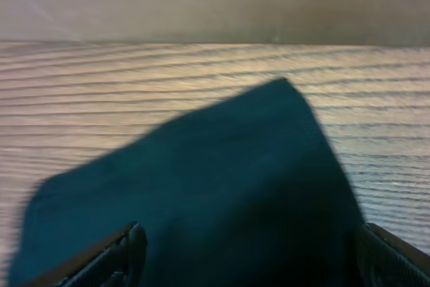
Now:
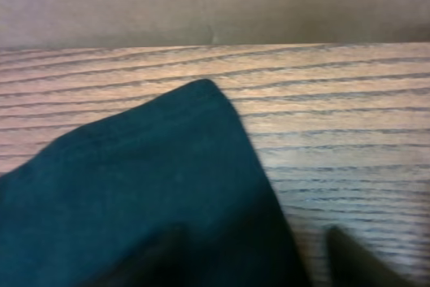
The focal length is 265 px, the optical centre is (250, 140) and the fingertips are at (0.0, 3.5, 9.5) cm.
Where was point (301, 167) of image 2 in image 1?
[359, 154]
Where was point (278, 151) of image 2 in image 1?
[340, 140]
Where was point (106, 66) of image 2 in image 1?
[184, 60]
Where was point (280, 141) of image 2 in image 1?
[341, 131]
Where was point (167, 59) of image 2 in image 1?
[237, 56]
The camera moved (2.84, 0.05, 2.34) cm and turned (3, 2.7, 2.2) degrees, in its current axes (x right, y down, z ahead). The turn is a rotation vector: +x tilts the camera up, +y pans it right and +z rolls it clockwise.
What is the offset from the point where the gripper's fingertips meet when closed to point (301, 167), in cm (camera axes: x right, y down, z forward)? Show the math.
Same point in image 1: (359, 154)
Lens distortion: small
Without the rotation = (359, 154) rotated by (-3, -2.7, -2.2) degrees = (346, 164)
Parallax in x = 346 − 301 = 45 px
Pixels from centre = 346 − 250 = 96 px
Depth = (focal length × move right − pixels from centre × move ahead) ÷ parallax = (265 × 2.84 − 96 × 2.34) ÷ 45 = (752.6 − 224.64) ÷ 45 = 527.96 ÷ 45 = 11.7 cm
Right of the camera = (x − centre x) × depth ÷ focal length = (301 − 250) × 11.7 ÷ 265 = 2.3 cm
Down from the camera = (y − centre y) × depth ÷ focal length = (167 − 140) × 11.7 ÷ 265 = 1.2 cm
Offset = (right, down, depth) − fingertips = (2.3, 1.2, 11.7) − (0.0, 3.5, 9.5) = (2.3, -2.3, 2.2) cm
Between the fingers? no
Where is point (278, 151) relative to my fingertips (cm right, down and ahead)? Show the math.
Same point in image 1: (340, 140)
Lens distortion: small
Without the rotation = (340, 140) rotated by (-3, -2.7, -2.2) degrees = (327, 151)
Parallax in x = 327 − 278 = 49 px
Pixels from centre = 327 − 250 = 77 px
Depth = (focal length × move right − pixels from centre × move ahead) ÷ parallax = (265 × 2.84 − 77 × 2.34) ÷ 49 = (752.6 − 180.18) ÷ 49 = 572.42 ÷ 49 = 11.7 cm
Right of the camera = (x − centre x) × depth ÷ focal length = (278 − 250) × 11.7 ÷ 265 = 1.2 cm
Down from the camera = (y − centre y) × depth ÷ focal length = (151 − 140) × 11.7 ÷ 265 = 0.5 cm
Offset = (right, down, depth) − fingertips = (1.2, 0.5, 11.7) − (0.0, 3.5, 9.5) = (1.2, -3.0, 2.2) cm
Between the fingers? no
